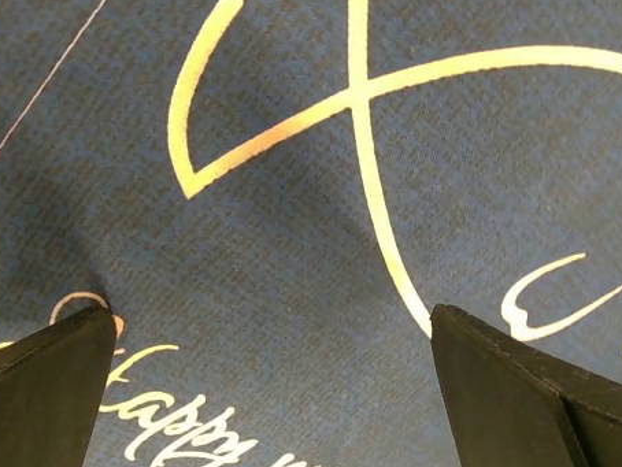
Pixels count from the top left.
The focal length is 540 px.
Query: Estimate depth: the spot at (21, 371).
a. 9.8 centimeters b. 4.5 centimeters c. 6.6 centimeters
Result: a. 9.8 centimeters
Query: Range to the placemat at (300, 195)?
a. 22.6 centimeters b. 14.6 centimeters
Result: b. 14.6 centimeters
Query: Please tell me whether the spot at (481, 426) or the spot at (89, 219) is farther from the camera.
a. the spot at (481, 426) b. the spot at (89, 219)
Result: b. the spot at (89, 219)
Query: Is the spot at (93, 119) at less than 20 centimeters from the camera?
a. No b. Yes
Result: b. Yes
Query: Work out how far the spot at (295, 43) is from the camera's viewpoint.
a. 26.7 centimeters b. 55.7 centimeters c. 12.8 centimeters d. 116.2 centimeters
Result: c. 12.8 centimeters
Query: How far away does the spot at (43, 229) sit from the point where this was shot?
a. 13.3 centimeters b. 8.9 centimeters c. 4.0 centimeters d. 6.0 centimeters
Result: a. 13.3 centimeters
